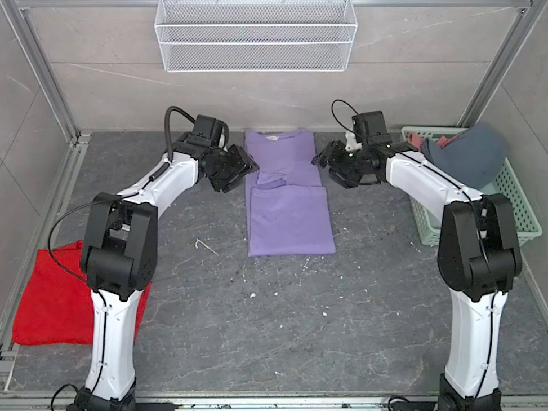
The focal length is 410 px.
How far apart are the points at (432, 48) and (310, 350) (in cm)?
79.0
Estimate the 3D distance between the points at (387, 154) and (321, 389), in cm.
46.9
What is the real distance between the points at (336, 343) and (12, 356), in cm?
66.8
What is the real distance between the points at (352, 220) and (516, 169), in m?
0.434
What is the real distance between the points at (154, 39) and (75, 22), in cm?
25.3
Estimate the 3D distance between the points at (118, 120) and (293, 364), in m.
0.828
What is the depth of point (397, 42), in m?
1.040
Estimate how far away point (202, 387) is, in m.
0.794
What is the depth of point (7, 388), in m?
0.794
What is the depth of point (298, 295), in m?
0.914
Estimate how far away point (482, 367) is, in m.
0.623
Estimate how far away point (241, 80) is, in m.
1.133
